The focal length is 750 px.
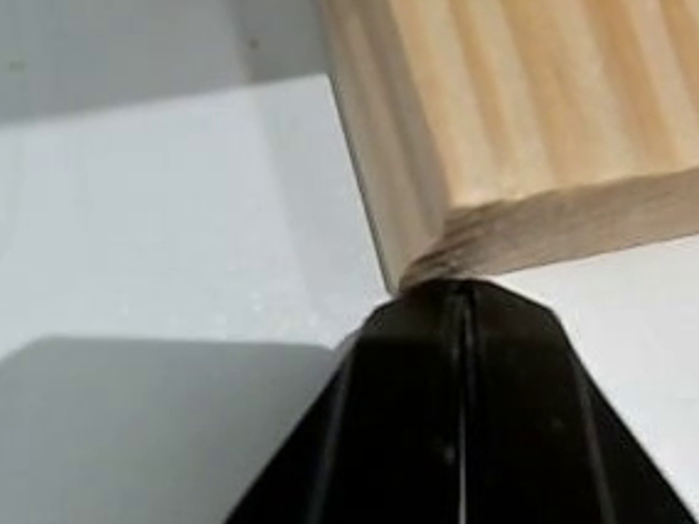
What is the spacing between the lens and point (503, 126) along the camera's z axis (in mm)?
83

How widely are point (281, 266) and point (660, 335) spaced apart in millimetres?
56

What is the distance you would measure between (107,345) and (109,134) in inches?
1.15

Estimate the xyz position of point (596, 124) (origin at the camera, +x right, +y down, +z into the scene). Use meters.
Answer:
(0.029, -0.016, 0.084)

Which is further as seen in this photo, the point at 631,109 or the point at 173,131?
the point at 173,131

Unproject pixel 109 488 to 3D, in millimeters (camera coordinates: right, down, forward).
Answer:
(-28, 27, 95)

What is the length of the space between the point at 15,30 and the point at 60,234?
0.031 m

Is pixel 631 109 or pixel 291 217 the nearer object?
pixel 631 109

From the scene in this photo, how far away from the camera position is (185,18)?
0.114 metres

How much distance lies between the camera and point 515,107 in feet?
0.275

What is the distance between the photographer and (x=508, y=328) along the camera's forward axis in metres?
0.078

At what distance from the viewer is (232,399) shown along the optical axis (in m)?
0.099

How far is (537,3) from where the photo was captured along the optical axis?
3.52 inches

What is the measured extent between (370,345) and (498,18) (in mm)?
43

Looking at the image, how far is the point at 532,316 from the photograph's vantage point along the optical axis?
80mm

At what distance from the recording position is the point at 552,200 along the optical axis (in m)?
0.084

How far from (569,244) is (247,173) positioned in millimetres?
46

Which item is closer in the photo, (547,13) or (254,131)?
(547,13)

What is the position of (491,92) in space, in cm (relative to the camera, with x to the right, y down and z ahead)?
(1.6, -2.0, 8.4)

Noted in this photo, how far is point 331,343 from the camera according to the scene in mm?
102

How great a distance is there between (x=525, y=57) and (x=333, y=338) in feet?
0.145
